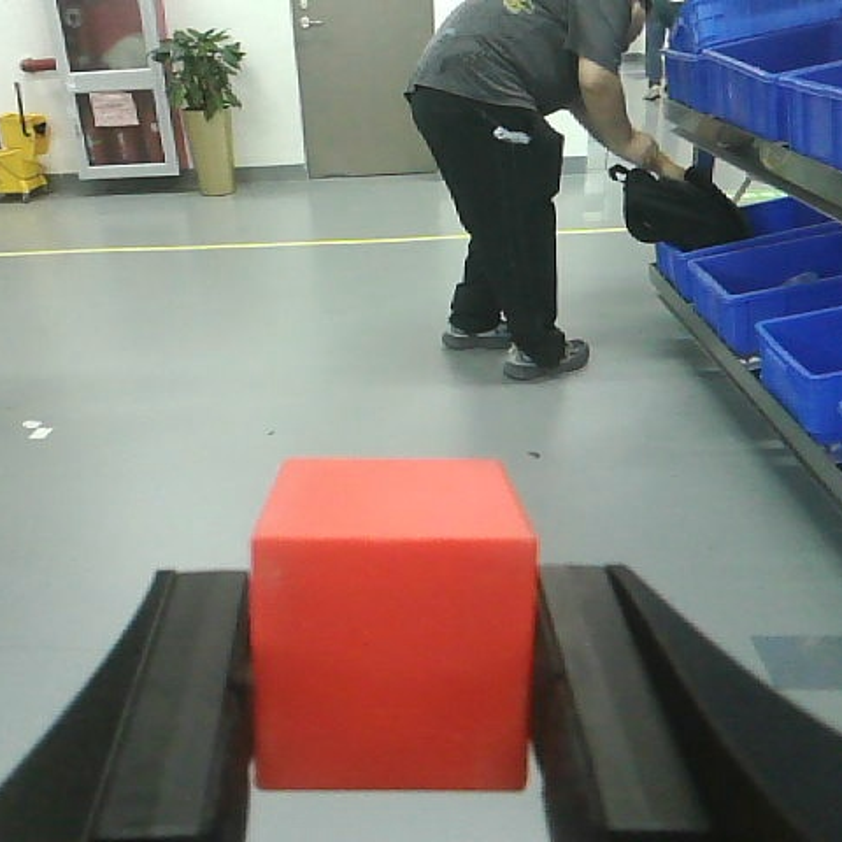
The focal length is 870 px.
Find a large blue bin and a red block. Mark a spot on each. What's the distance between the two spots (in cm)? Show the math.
Large blue bin: at (816, 355), depth: about 194.9 cm
Red block: at (395, 577), depth: about 10.0 cm
Gap across the image: about 95.8 cm
Depth gap = 194.9 - 10.0 = 184.9 cm
Distance = sqrt(gap across the image^2 + depth gap^2) = sqrt(95.8^2 + 184.9^2) = 208.2 cm
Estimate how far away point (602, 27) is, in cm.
217.6
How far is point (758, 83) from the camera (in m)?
1.895
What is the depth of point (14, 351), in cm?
302.5
